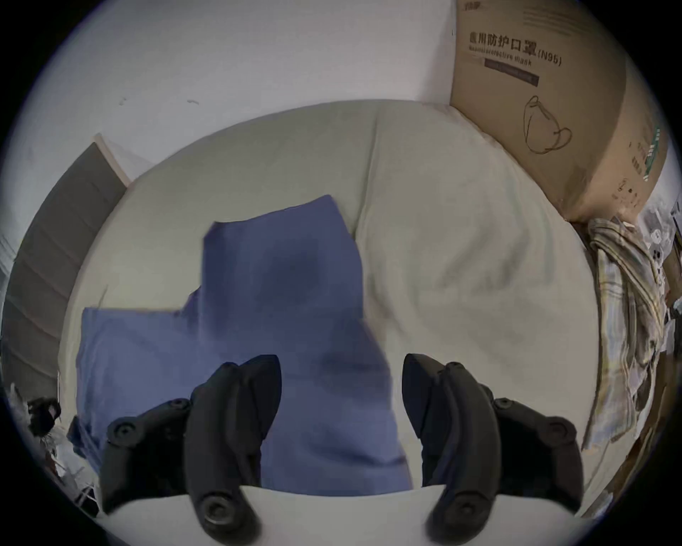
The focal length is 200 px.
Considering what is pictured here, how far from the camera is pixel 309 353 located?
15.2 cm

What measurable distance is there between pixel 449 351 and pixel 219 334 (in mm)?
228

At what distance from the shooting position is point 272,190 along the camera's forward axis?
0.868ft

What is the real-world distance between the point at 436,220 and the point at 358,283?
0.390 feet

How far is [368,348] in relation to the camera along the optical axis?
0.490 feet

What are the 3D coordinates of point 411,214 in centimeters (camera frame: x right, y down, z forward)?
(8.1, -6.7, 21.6)

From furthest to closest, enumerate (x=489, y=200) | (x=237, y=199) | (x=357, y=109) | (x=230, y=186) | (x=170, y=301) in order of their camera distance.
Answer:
(x=357, y=109)
(x=230, y=186)
(x=237, y=199)
(x=489, y=200)
(x=170, y=301)

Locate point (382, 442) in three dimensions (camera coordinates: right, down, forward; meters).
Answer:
(0.030, 0.124, 0.112)

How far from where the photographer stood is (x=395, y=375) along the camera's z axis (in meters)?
0.138

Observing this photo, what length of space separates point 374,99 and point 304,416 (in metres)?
0.797

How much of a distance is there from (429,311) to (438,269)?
1.74 inches

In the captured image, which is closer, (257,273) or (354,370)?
(354,370)

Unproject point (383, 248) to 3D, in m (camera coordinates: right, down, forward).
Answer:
(0.042, -0.024, 0.195)

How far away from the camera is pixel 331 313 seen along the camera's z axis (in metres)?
0.167

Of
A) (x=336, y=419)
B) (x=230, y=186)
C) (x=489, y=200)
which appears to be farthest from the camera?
(x=230, y=186)

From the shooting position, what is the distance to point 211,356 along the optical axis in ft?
0.593

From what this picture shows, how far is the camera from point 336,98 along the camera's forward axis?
51.3 cm

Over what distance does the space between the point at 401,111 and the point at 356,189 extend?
39.9cm

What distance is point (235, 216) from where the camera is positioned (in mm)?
247

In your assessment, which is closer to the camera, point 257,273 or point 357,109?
point 257,273

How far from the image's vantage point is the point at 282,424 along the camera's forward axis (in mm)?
123

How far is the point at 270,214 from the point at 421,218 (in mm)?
182
